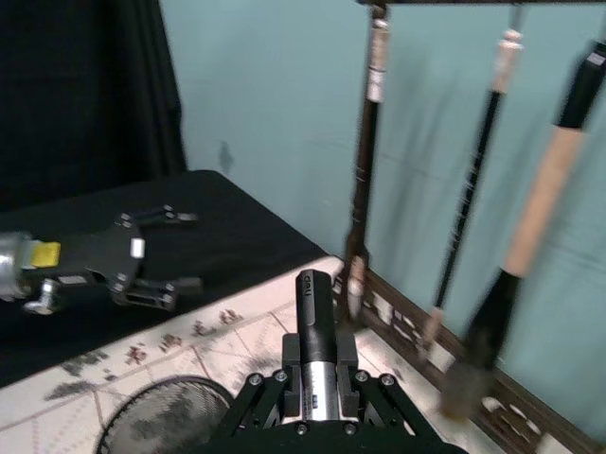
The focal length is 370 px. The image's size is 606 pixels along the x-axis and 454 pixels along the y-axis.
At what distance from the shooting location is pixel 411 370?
371 mm

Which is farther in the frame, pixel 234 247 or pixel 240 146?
pixel 240 146

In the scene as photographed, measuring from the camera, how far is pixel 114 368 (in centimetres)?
37.1

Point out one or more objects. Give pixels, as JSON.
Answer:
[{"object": "black-and-silver water-based marker", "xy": [317, 313]}]

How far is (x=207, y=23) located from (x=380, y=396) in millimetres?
643

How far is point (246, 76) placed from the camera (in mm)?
569

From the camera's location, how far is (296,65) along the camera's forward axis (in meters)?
0.48

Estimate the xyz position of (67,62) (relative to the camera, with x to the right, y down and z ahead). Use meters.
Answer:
(-0.501, -0.350, 0.779)

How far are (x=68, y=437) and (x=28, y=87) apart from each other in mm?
739

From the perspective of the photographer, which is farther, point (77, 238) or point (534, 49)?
point (77, 238)

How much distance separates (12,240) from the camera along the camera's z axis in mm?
315

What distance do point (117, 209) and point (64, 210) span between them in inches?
3.50

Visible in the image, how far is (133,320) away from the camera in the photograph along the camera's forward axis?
41.8 cm

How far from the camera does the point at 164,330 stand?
1.343 feet

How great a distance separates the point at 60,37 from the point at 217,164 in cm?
41.8

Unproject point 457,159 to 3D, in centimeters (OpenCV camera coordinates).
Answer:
(14.5, -6.5, 34.8)

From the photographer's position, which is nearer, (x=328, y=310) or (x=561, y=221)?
(x=328, y=310)

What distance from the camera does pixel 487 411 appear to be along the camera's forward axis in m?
0.28
